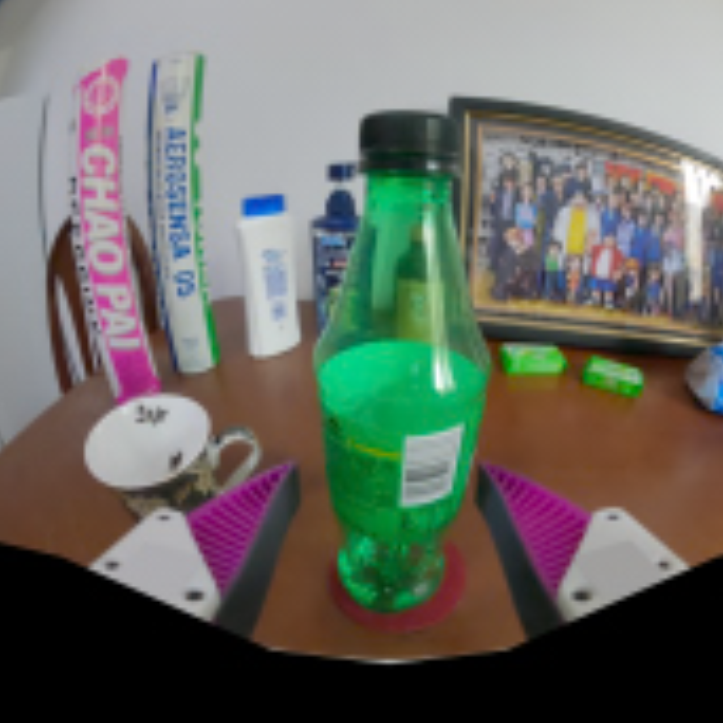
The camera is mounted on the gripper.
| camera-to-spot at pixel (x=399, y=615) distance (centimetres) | 18.8 |
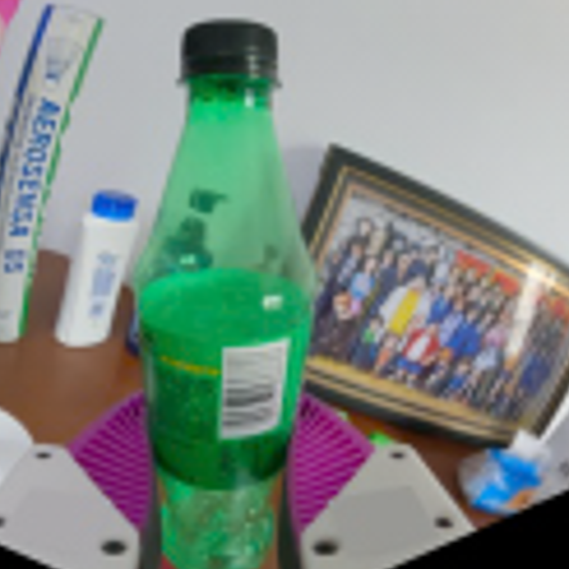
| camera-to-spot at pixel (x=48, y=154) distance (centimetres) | 34.0 |
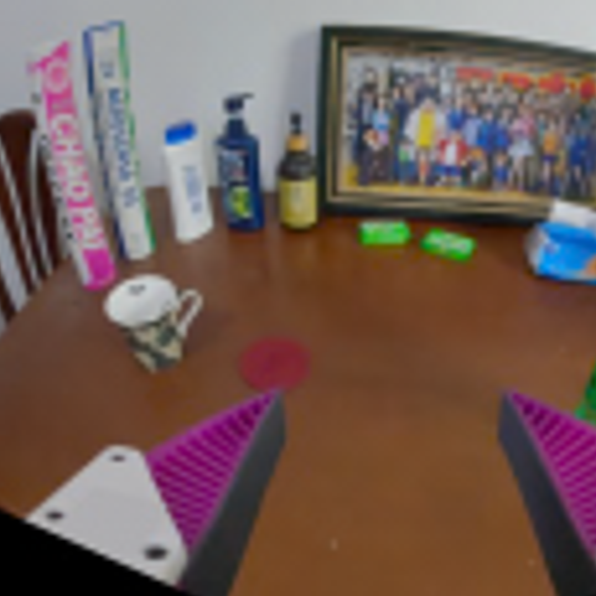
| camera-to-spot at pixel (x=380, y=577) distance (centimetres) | 35.7 |
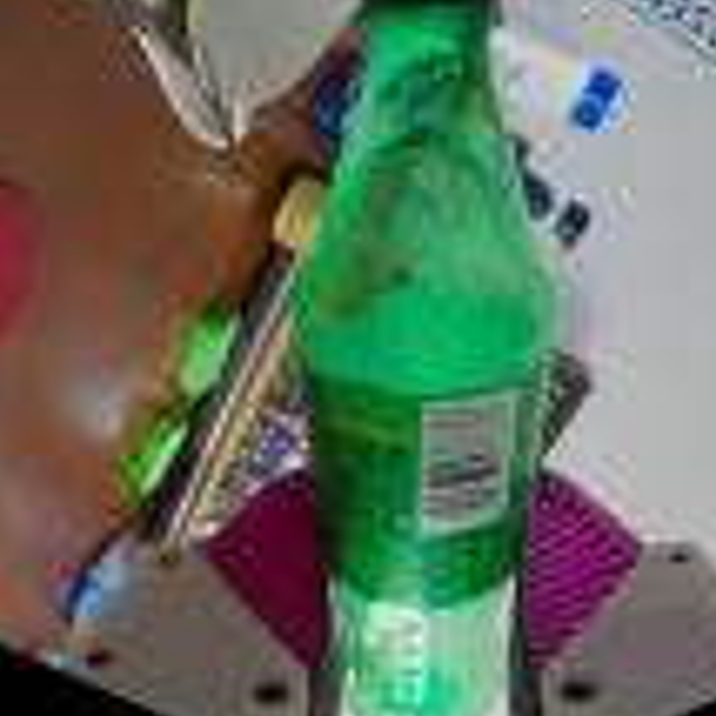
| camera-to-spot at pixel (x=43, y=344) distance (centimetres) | 28.4 |
